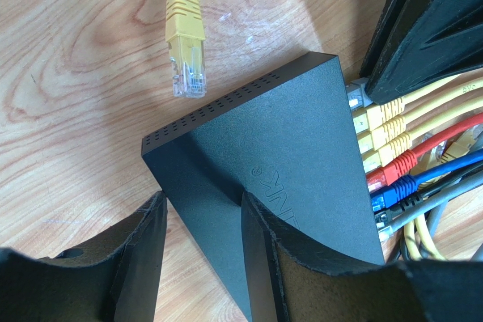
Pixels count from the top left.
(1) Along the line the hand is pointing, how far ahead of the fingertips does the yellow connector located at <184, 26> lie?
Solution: 1.2 in or so.
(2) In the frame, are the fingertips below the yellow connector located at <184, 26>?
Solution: Yes.
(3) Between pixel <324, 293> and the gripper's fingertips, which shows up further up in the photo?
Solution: In the photo, the gripper's fingertips appear further up.
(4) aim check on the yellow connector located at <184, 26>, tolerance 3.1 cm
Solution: No
